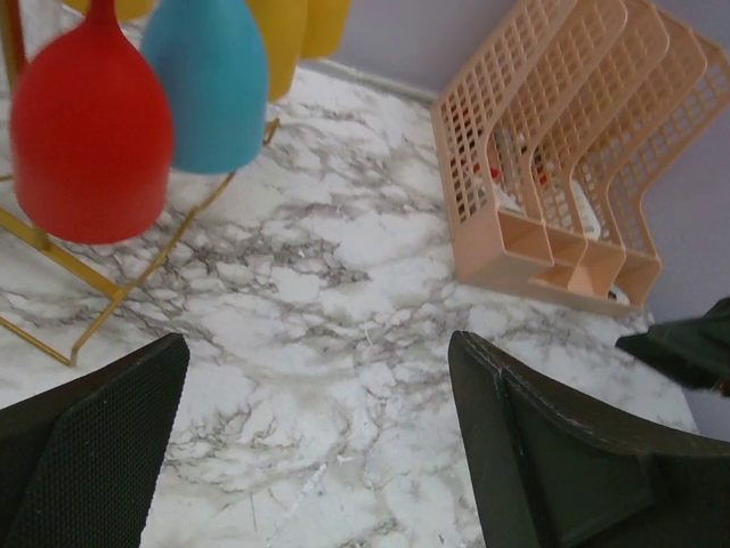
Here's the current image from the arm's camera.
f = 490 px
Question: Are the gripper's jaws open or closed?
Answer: The gripper's jaws are open, with a gap between them.

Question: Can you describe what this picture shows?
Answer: A gripper's dark jaws are over a marble-patterned surface, with red, blue and yellow cup-like items on a gold wire stand at the left and a peach lattice organiser at the back right.

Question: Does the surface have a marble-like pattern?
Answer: Yes, white with grey veining.

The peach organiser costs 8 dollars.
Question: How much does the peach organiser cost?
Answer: The peach organiser costs 8 dollars.

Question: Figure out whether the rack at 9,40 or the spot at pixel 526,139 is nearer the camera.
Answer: the rack at 9,40

